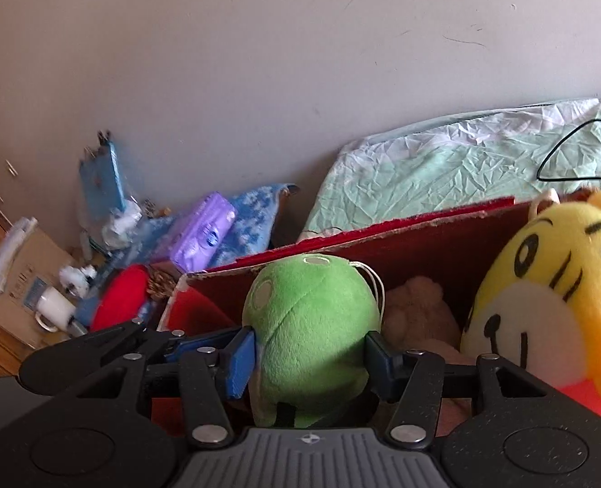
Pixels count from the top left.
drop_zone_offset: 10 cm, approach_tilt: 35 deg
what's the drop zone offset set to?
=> The drop zone offset is set to 10 cm.
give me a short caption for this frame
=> Gripper at a box of plush toys
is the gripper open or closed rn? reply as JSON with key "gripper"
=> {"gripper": "open"}
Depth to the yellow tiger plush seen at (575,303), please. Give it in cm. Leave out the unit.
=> 8.7
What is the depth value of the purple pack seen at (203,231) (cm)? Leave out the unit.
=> 53.4
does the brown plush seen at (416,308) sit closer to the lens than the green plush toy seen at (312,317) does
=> Nope.
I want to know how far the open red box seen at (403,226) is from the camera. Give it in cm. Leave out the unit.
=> 18.2
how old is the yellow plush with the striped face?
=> Can't tell its age from a photo.
